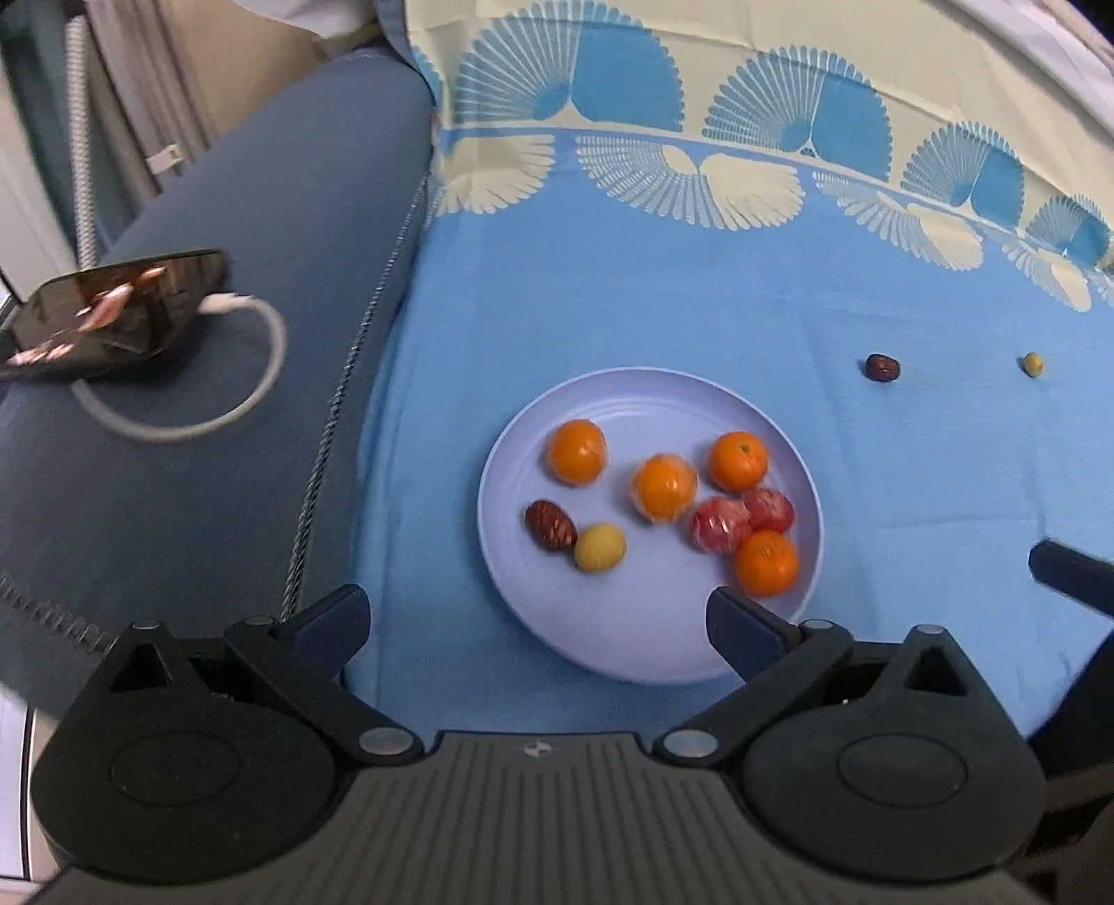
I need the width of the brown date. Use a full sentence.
In reality, the brown date is 0.023m wide.
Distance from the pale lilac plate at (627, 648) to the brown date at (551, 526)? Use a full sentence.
From the brown date to the pale lilac plate it is 0.078m.
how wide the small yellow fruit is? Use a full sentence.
The small yellow fruit has a width of 0.029m.
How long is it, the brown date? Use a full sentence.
The length of the brown date is about 0.034m.
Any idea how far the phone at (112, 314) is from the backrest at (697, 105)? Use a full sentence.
As the crow flies, the phone to the backrest is 0.608m.
